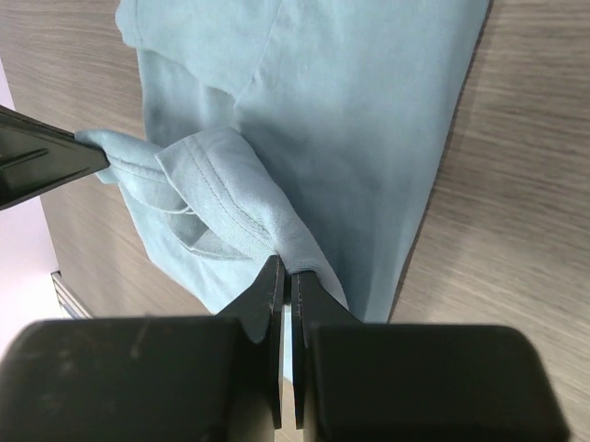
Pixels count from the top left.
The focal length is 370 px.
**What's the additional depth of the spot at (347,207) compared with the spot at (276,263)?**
5.5 centimetres.

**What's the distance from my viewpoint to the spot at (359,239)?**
About 19.0 centimetres.

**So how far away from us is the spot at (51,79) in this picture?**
It's roughly 42.3 centimetres from the lens.

